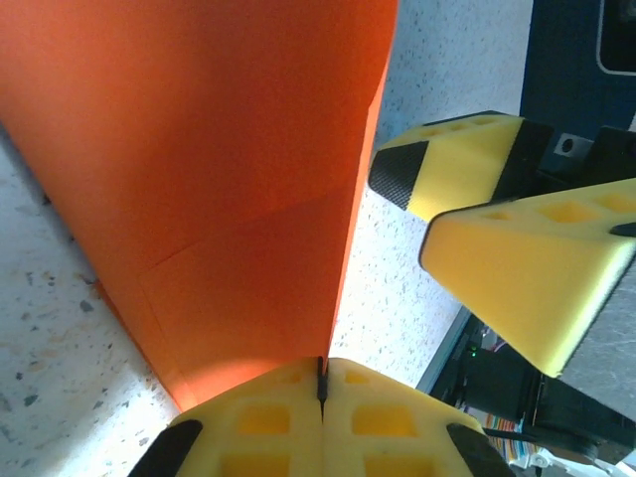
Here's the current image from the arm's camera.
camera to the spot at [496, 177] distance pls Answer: 15.7 cm.
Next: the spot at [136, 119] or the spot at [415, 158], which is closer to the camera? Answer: The spot at [136, 119].
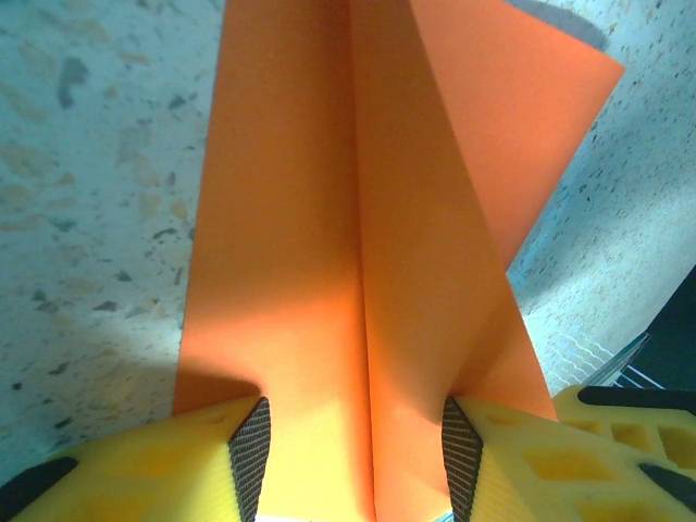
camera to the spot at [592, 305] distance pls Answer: 25.7 cm.
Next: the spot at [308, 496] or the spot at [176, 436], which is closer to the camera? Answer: The spot at [176, 436].
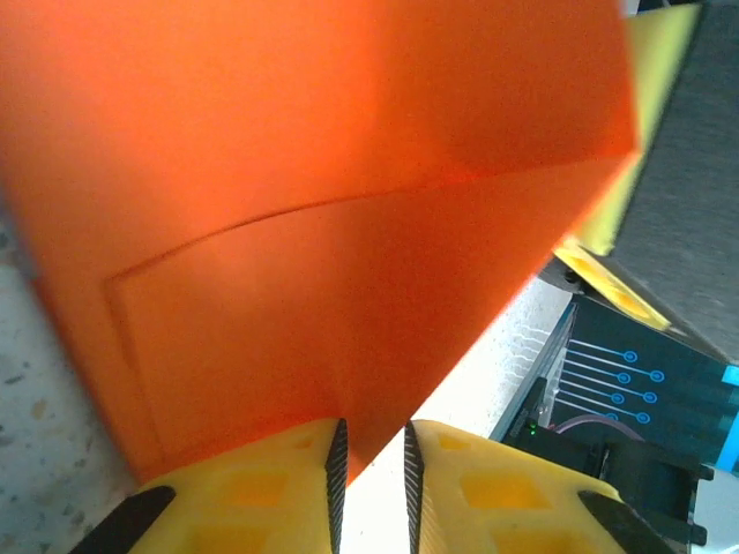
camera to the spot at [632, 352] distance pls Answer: 65.8 cm.
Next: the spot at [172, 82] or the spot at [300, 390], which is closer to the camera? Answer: The spot at [172, 82].
